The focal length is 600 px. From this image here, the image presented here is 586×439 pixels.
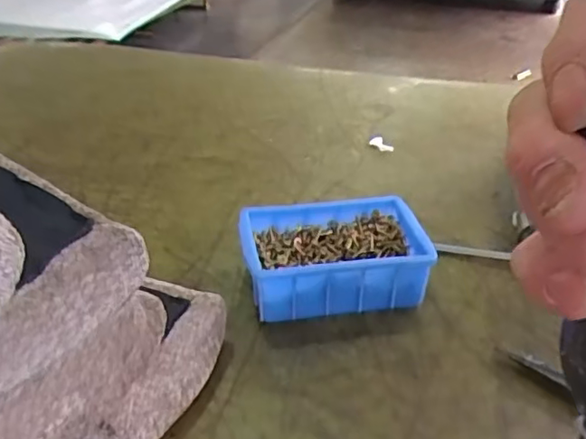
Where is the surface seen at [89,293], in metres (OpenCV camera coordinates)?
(-0.078, 0.028, 0.230)

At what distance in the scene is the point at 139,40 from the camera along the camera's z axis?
2659mm

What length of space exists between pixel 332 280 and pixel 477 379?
0.121 metres

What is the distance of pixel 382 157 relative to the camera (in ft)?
2.220

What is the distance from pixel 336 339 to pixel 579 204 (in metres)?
0.316

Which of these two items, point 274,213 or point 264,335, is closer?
point 264,335

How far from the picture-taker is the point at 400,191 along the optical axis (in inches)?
24.45

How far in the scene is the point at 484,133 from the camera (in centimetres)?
74.4

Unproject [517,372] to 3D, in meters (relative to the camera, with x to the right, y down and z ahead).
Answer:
(0.157, 0.107, 0.417)

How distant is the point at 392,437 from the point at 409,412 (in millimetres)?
22

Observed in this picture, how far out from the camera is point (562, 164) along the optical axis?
0.143 metres

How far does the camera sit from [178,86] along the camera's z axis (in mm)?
817

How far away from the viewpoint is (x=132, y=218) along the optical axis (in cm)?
55.9

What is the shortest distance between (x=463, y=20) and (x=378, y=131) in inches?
71.56

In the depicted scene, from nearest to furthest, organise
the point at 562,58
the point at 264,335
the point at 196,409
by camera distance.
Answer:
the point at 562,58
the point at 196,409
the point at 264,335

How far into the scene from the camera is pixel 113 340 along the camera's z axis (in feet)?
1.003

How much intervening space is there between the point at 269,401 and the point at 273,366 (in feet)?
0.100

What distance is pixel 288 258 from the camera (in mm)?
481

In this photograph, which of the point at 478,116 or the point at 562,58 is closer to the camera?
the point at 562,58

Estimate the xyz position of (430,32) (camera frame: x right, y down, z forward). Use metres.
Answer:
(0.514, -0.696, 2.223)

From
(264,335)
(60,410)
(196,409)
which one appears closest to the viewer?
(60,410)

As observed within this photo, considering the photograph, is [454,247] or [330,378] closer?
[330,378]

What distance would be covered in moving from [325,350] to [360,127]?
385 millimetres
